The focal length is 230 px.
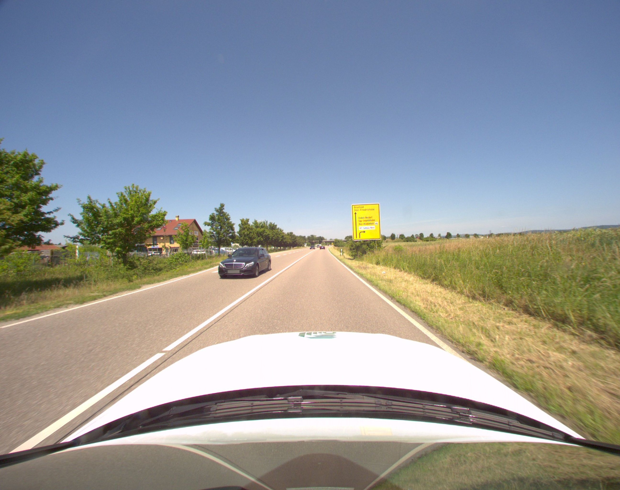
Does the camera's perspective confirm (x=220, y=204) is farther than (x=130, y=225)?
Yes

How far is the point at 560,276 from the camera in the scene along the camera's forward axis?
4.96 meters

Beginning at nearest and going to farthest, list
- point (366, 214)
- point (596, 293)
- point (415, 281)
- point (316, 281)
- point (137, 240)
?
point (596, 293) → point (415, 281) → point (316, 281) → point (137, 240) → point (366, 214)

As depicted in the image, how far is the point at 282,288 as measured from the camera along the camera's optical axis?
320 inches

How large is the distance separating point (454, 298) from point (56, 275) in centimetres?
2740

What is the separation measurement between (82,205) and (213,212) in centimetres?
1938

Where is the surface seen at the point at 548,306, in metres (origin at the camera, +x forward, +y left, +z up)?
(4.43, -4.47, -1.19)

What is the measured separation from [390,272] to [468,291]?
518 centimetres

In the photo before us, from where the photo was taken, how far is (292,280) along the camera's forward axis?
9982 millimetres

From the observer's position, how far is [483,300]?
5881 mm

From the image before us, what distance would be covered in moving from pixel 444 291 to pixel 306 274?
667cm

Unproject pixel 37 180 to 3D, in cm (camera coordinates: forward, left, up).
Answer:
(1256, 1500, 337)

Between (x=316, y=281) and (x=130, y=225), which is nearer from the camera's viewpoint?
(x=316, y=281)

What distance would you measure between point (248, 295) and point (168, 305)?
207cm

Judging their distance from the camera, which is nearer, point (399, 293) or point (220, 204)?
point (399, 293)

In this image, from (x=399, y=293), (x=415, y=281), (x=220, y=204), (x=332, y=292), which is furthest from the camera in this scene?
(x=220, y=204)

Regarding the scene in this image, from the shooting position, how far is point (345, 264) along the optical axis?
1736 cm

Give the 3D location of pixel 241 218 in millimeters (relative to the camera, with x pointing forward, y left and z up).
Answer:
(46209, 14514, 4861)

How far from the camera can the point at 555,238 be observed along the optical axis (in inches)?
335

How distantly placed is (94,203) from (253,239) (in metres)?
32.3

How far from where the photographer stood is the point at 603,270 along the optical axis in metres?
4.97

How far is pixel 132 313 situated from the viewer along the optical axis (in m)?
5.34

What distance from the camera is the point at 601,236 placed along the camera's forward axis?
8160mm
